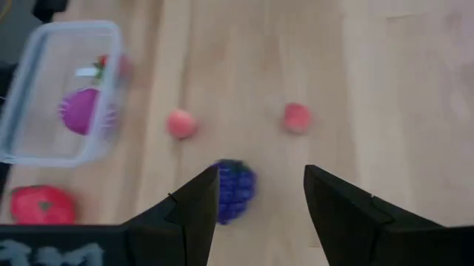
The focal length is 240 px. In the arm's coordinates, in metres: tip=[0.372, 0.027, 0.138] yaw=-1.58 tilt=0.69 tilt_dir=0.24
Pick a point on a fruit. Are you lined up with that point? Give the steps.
Fruit: pixel (41, 204)
Where the gripper would land if it went straight down: (276, 194)
Gap right in the image ≈ -0.236 m
Gap up in the image ≈ -0.011 m
Image right, in the arm's axes = (cos(yaw), sin(yaw)) = (cos(-1.58), sin(-1.58)) = (-0.009, -1.000)
Image up, in the arm's axes = (-sin(yaw), cos(yaw)) = (1.000, -0.009)
Move = gap right · image right + gap up · image up = -0.236 · (-0.009, -1.000) + (-0.011) · (1.000, -0.009) = (-0.009, 0.236) m
Goal = tip + move = (0.372, 0.027) + (-0.009, 0.236) = (0.363, 0.263) m
Length of the move = √((-0.009)² + 0.236²) = 0.236 m
Lined up (within 0.02 m)? 0.236 ≥ 0.02, so no
